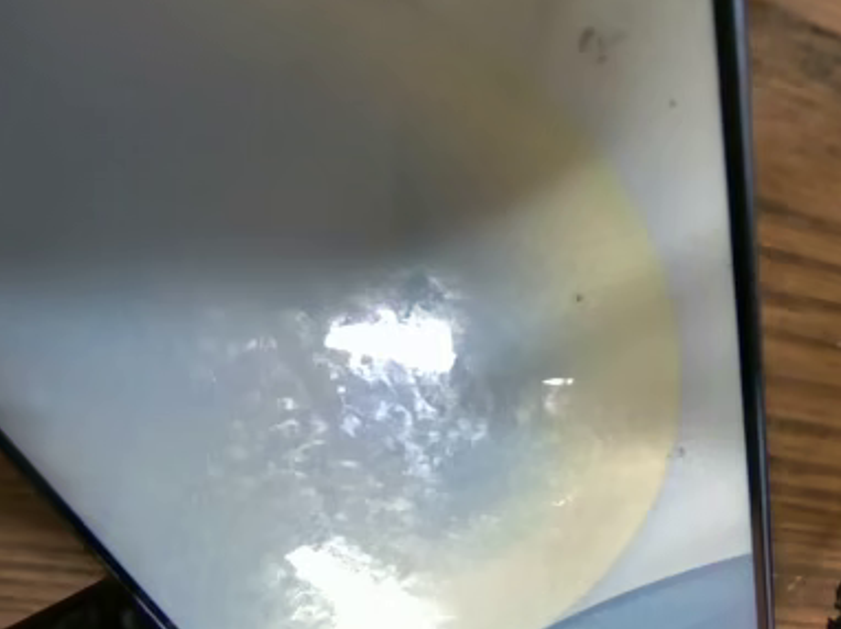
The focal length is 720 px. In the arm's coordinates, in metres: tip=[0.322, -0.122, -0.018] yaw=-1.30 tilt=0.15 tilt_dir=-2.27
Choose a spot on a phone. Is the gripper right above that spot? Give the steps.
Phone: at (282, 210)
Where the gripper would land: (498, 572)
Offset right in the picture ≈ -0.020 m
Offset up in the picture ≈ 0.053 m
Picture right, in the arm's axes = (cos(yaw), sin(yaw)) = (cos(-1.30), sin(-1.30)) = (0.267, -0.964)
Picture up, in the arm's axes = (-sin(yaw), cos(yaw)) = (0.964, 0.267)
Move = offset right · picture right + offset up · picture up = -0.020 · (0.267, -0.964) + 0.053 · (0.964, 0.267) = (0.046, 0.033) m
Target = tip + move = (0.322, -0.122) + (0.046, 0.033) = (0.368, -0.089) m
Length of the move = √(0.046² + 0.033²) = 0.057 m
Lined up (within 0.02 m)? 0.057 ≥ 0.02, so no
